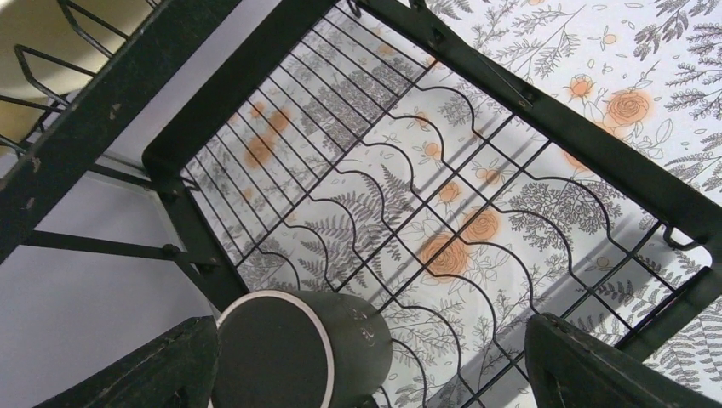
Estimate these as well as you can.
(1) How far must the jaws travel forward to reach the level of the black mug at 290,353?
[A] 35 millimetres
[B] 137 millimetres
[C] 69 millimetres
[D] 272 millimetres
Solution: [C]
(2) Which way should the end effector shift to line up with the black mug at 290,353, left or right?
[A] right
[B] left
Solution: [B]
(3) Up or down relative to the camera picture to get the arm pointing at the black mug at 290,353?
[A] down
[B] up
Solution: [A]
